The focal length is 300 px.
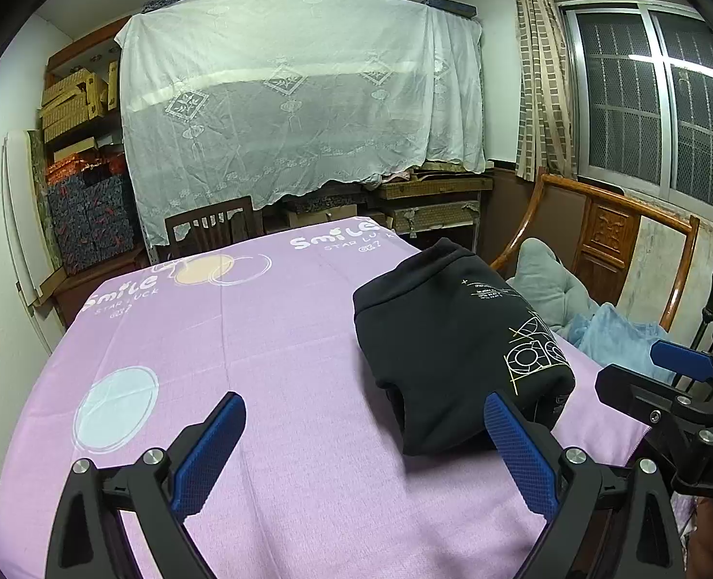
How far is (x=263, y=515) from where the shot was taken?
179mm

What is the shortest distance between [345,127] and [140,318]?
1.212 meters

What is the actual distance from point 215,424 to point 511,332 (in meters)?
0.232

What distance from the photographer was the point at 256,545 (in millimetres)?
154

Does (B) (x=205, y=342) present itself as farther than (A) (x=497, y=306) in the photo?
Yes

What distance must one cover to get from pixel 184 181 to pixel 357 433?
1.255 meters

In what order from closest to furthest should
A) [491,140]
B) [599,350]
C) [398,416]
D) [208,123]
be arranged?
[398,416], [599,350], [208,123], [491,140]

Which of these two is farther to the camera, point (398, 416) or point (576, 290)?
point (576, 290)

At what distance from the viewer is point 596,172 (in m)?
1.099

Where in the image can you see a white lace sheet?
(292, 102)

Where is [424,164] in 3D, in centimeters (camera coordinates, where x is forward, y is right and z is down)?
(144.7, 35.5, -66.8)

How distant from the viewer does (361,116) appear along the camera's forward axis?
1.270m

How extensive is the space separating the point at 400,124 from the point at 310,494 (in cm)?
154.9

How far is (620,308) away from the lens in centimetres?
59.6

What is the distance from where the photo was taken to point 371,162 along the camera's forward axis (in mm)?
1384

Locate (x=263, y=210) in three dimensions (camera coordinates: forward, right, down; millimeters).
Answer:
(1449, -483, -411)

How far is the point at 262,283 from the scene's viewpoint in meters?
0.571

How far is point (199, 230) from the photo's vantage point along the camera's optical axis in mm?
1022
